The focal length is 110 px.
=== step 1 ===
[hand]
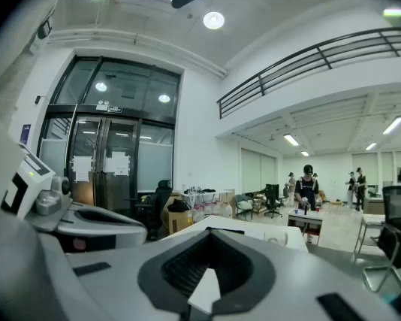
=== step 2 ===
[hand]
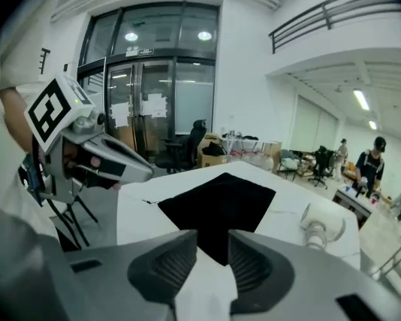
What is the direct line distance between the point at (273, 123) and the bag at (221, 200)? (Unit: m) I get 3.00 meters.
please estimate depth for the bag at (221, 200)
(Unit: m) Close to 0.34 meters.
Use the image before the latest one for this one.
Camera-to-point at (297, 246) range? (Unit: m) That's 0.34 meters.
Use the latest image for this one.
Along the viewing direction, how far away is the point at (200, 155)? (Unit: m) It's about 1.98 meters away.
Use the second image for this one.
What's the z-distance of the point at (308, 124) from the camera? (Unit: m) 2.73 meters, roughly.
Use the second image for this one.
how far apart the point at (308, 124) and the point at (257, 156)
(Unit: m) Roughly 2.70 meters.
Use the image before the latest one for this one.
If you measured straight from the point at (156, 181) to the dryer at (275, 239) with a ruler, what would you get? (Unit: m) The distance is about 2.74 meters.
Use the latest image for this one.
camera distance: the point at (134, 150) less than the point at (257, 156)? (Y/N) N.
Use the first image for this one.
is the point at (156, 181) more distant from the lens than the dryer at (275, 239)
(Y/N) Y.
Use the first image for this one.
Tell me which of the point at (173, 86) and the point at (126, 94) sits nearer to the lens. Pretty sure it's the point at (126, 94).
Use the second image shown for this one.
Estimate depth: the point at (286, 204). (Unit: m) Looks like 0.30 meters.
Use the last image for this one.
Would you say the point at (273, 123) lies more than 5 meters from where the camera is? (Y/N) N.
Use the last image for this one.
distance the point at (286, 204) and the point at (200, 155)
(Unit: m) ~1.72 meters
